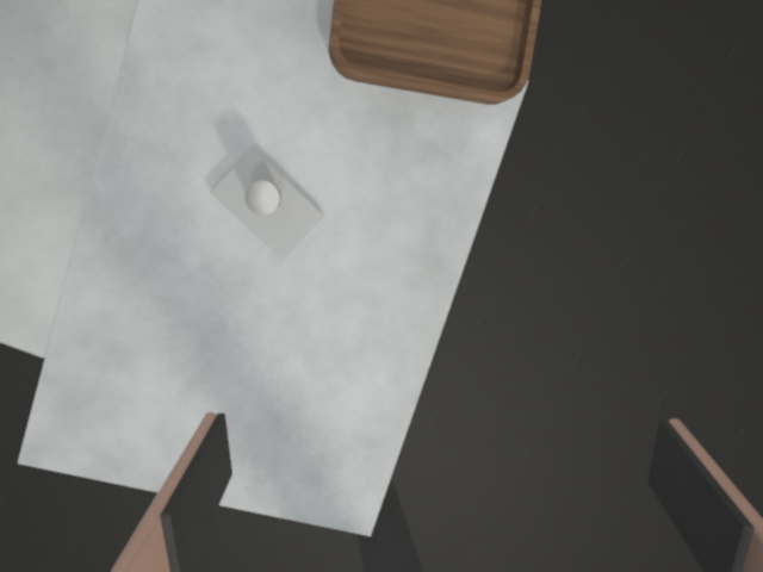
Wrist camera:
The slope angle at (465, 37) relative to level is 0°.
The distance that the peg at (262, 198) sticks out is 4.7 cm.
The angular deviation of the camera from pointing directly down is 13°.
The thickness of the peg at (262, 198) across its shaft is 2.9 cm.
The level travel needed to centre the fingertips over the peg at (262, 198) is 8.8 cm.
